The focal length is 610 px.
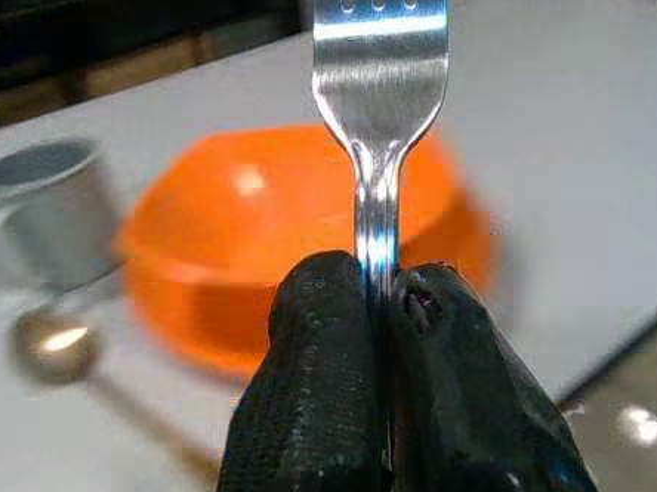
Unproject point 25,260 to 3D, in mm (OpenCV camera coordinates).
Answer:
(-188, 9, 375)

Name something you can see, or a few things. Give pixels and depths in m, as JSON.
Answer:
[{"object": "spoon", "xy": [67, 346], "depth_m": 0.314}, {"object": "fork", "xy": [379, 43], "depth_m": 0.114}]

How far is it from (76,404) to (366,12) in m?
0.258

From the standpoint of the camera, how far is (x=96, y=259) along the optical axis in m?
0.390

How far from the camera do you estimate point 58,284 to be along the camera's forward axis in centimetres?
38.6

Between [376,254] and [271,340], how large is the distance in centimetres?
2.6

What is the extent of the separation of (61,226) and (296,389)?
0.345m

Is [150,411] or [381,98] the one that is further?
[150,411]

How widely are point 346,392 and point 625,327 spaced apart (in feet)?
0.914

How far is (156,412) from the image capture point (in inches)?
11.31

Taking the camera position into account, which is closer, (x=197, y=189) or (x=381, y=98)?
(x=381, y=98)

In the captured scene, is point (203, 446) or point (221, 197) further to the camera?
point (221, 197)

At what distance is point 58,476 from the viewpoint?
10.49 inches

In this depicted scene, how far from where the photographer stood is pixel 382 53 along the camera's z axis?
0.114m

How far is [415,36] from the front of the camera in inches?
4.46

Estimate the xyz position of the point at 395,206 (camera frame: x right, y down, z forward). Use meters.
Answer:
(0.012, -0.007, 0.107)

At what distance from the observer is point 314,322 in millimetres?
74

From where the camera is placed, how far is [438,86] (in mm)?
113
